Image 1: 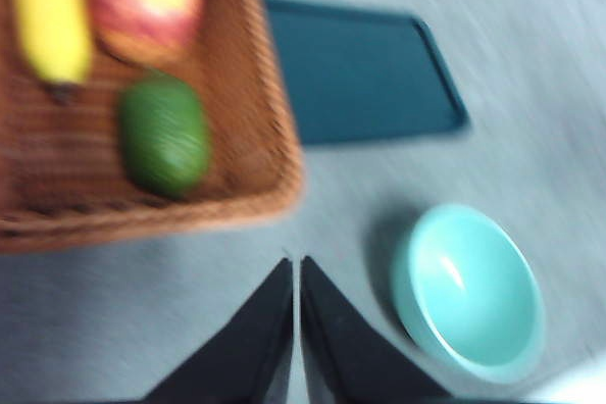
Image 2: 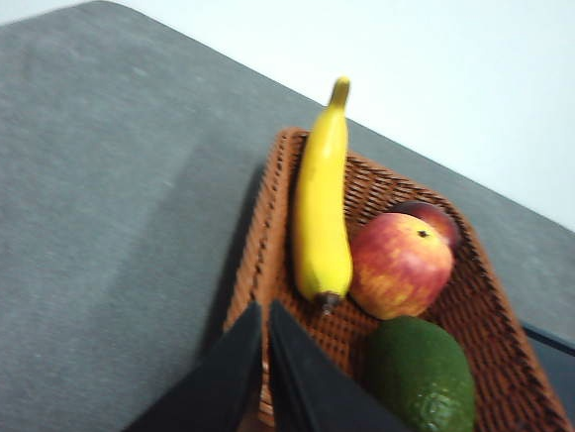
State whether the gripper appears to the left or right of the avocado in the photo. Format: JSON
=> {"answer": "left"}
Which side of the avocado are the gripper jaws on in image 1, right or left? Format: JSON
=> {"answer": "right"}
